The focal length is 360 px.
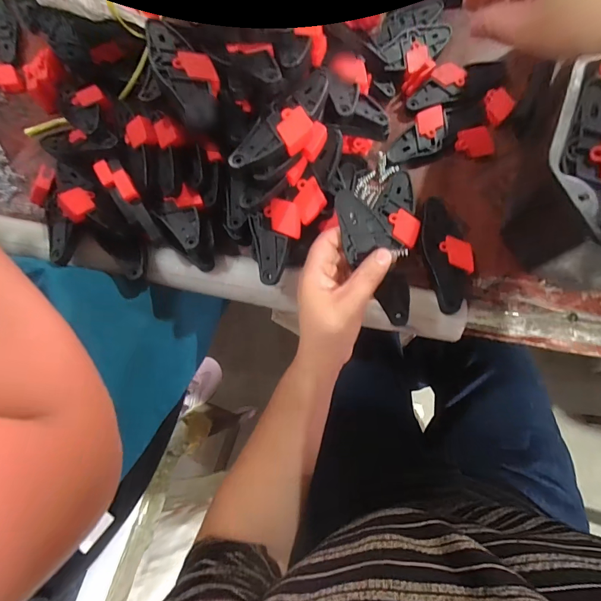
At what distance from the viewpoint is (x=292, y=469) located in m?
0.320

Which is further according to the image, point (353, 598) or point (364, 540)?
point (364, 540)

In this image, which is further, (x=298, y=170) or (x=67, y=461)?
(x=298, y=170)

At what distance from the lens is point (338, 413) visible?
0.555 m

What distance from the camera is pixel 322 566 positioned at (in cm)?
21.5

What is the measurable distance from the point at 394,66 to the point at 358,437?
0.500 meters

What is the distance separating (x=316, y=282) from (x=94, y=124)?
11.59 inches

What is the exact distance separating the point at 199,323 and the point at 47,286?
0.156 m

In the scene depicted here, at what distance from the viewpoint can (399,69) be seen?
0.416 meters

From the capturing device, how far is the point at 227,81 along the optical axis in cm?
32.4

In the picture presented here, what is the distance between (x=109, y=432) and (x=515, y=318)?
15.01 inches

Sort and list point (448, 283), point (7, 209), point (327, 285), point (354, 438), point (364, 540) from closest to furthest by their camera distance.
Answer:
point (364, 540)
point (327, 285)
point (448, 283)
point (7, 209)
point (354, 438)

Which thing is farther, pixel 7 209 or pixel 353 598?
pixel 7 209

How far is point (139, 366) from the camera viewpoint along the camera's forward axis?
1.227 ft

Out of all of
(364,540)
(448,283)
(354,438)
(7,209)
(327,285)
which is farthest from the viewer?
(354,438)

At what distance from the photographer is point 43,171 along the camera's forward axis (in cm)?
38.8

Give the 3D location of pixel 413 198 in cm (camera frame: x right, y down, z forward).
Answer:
(12.3, -11.1, 38.8)

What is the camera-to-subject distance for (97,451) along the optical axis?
228mm

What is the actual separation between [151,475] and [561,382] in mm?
1129

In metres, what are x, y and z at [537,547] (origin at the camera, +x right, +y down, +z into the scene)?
(0.141, 0.147, 0.212)

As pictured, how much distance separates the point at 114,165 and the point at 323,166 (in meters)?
0.212

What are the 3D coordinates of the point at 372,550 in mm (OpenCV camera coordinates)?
(43, 151, 216)

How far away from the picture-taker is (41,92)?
1.354 ft
